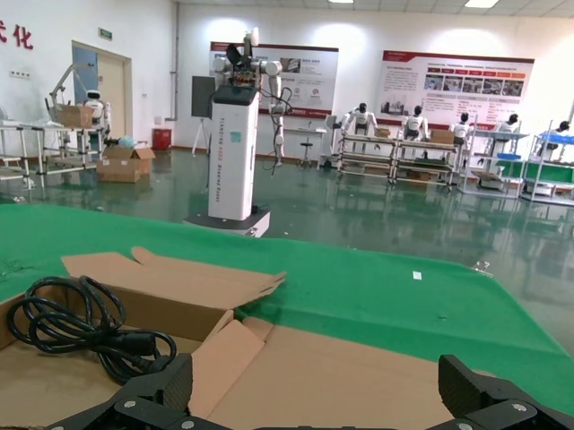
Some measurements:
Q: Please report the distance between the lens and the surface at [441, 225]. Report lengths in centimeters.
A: About 392.2 cm.
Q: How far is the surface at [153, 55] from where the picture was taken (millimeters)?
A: About 6381 mm.
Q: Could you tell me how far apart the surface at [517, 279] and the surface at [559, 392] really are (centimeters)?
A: About 271.7 cm.
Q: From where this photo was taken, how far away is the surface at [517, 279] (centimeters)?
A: About 268.9 cm.
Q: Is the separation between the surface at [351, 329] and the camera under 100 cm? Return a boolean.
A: True
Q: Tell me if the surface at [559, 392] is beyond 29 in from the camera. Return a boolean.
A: False
